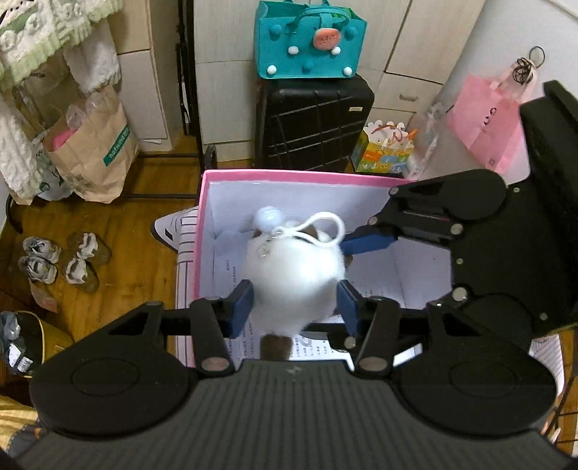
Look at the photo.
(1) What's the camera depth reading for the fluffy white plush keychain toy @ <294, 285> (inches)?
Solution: ~6in
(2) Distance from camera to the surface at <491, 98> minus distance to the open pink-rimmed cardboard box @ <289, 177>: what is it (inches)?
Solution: ~19in
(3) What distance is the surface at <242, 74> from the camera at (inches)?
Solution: ~32in
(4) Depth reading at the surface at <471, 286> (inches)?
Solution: ~4in
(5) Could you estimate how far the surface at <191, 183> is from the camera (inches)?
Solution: ~44in
